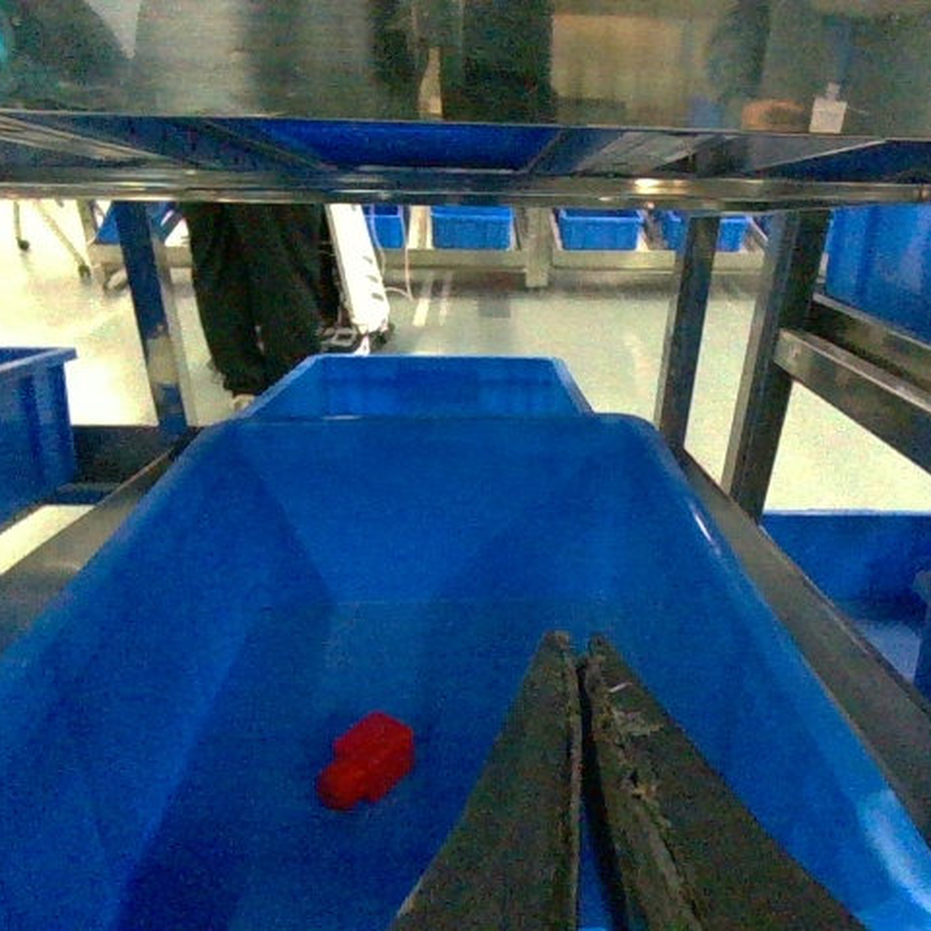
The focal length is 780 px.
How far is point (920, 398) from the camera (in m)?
0.681
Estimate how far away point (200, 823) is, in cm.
43.3
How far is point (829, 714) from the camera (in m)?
0.289
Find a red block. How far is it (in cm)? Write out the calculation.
Position in the image: (367, 759)
Edge pixels: (323, 804), (404, 724)
Size in pixels = sqrt((404 - 323)^2 + (804 - 724)^2) = 114 px
True size ≈ 6.3 cm
Depth = focal length * true size / size in pixels = 780 * 6.3 / 114 = 43.1 cm
